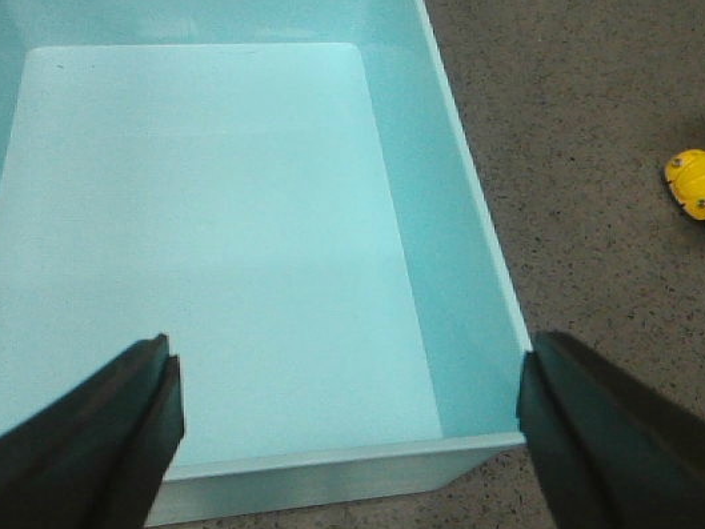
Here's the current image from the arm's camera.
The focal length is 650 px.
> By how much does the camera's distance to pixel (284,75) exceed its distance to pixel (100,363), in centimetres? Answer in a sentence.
Along the optical axis, pixel (284,75) is offset behind pixel (100,363) by 10.8 centimeters.
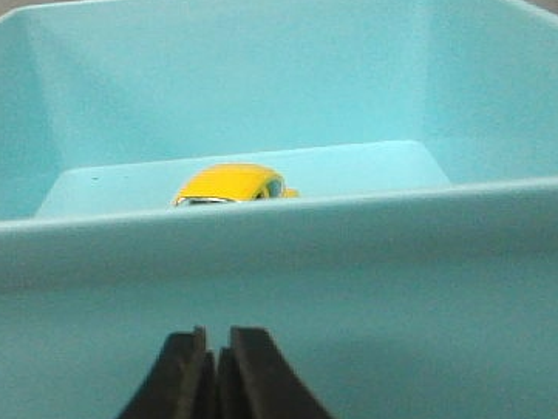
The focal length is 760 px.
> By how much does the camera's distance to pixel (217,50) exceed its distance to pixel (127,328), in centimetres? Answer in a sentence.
Along the optical axis, pixel (217,50) is offset behind pixel (127,328) by 27.6 centimeters.
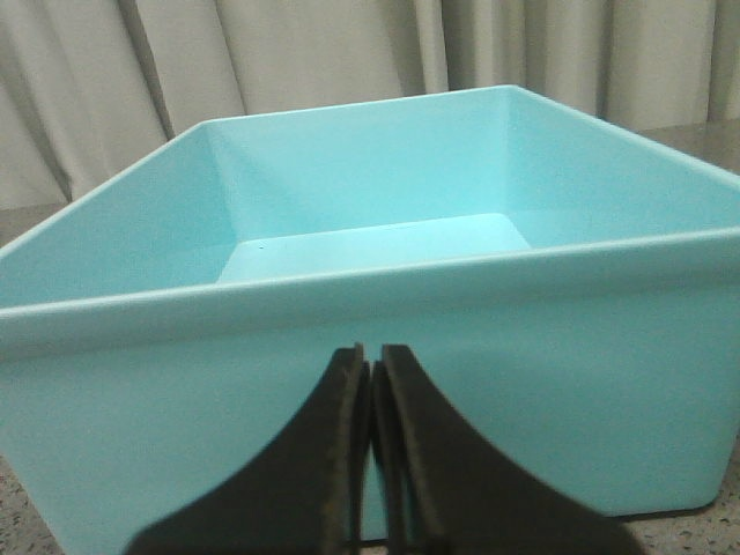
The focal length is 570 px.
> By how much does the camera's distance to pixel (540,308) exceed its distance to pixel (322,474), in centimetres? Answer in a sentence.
Along the optical axis, pixel (540,308) is offset behind pixel (322,474) by 7.5 centimeters.
